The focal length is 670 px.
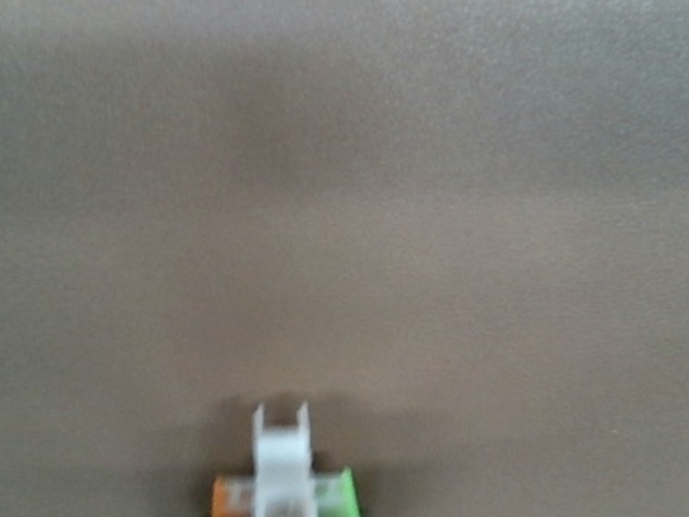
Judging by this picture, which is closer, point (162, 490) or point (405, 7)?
point (405, 7)

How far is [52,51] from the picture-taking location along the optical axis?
11.9 centimetres

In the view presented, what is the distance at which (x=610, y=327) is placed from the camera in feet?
0.482

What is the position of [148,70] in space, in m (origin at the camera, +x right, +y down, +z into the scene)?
(-0.035, -0.033, 0.121)

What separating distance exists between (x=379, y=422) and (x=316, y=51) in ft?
0.258

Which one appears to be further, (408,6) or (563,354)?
(563,354)

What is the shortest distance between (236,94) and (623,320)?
9.4 centimetres

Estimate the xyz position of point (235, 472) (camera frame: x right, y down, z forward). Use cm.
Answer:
(-2.5, 4.8, 14.8)

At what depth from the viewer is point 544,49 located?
12.8cm

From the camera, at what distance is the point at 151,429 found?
14.2 cm

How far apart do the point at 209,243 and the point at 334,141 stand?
0.102ft

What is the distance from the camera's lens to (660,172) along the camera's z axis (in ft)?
0.451

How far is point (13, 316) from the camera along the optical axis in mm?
132

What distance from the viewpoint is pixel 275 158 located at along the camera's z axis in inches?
5.05

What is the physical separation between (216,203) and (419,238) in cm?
4.1

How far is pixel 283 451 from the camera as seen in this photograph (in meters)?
0.130

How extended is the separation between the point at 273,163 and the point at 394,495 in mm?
82

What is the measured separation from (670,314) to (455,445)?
0.055 metres

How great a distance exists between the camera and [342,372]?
143mm

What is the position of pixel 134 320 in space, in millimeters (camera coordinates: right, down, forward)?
(-43, 13, 135)
